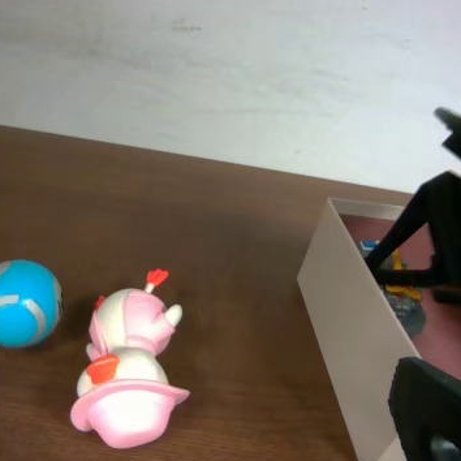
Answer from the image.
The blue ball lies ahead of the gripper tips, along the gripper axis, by 15.1 cm.
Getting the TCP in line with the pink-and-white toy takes 3.5 cm left and 10.9 cm down.
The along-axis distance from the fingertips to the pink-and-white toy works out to 9.4 cm.
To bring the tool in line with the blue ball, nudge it left.
